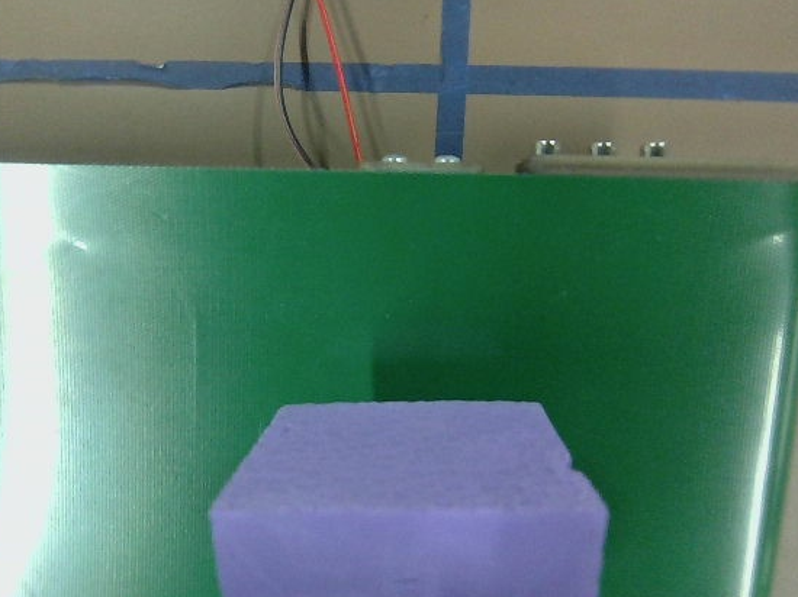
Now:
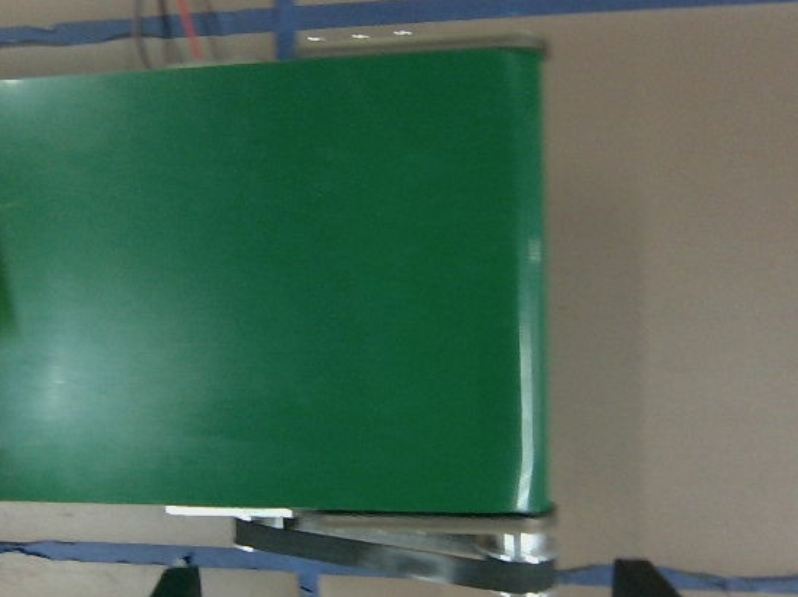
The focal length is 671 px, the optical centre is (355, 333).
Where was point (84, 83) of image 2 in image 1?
[255, 178]
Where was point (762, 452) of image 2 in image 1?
out of view
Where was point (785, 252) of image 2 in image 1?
out of view
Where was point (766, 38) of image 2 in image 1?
out of view
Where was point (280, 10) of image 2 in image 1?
[447, 69]
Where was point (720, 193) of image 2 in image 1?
out of view
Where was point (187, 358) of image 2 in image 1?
hidden
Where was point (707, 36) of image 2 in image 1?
out of view
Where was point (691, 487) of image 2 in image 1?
out of view
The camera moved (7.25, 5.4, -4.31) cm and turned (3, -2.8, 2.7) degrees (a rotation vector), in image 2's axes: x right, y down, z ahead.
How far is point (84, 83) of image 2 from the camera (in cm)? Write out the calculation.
In image 1: (255, 178)
Lens distortion: small
Corrected for the turn = (255, 178) rotated by (-3, 2.8, -2.7) degrees = (283, 219)
Disparity in x = 283 - 84 = 199 px
Pixels from centre = 283 - 355 = -72 px
Depth = (focal length * move right - pixels from centre * move ahead) / disparity = (671 * 7.25 - (-72) * (-4.31)) / 199 = (4864.75 - 310.32) / 199 = 4554.43 / 199 = 22.9 cm
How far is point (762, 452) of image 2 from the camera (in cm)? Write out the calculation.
In image 1: out of view, so can't triangulate
Depth ≈ 27.7 cm
